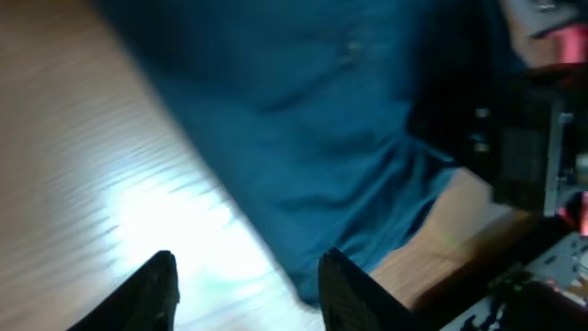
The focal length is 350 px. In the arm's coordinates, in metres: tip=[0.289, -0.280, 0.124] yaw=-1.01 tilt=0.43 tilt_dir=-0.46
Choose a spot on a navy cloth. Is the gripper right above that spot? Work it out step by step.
Navy cloth: at (292, 44)
Spot straight below the gripper: (169, 150)
Offset right in the image ≈ 0.081 m
Offset up in the image ≈ 0.065 m
Image right, in the arm's axes = (cos(yaw), sin(yaw)) = (cos(-1.01), sin(-1.01)) = (0.532, -0.847)
Image up, in the arm's axes = (-sin(yaw), cos(yaw)) = (0.847, 0.532)
Move = offset right × image right + offset up × image up = 0.081 × (0.532, -0.847) + 0.065 × (0.847, 0.532) = (0.098, -0.034) m
Target = tip + move = (0.289, -0.280) + (0.098, -0.034) = (0.387, -0.314) m
Distance to move = √(0.098² + (-0.034)²) = 0.104 m
Lined up (within 0.02 m)? 0.104 ≥ 0.02, so no
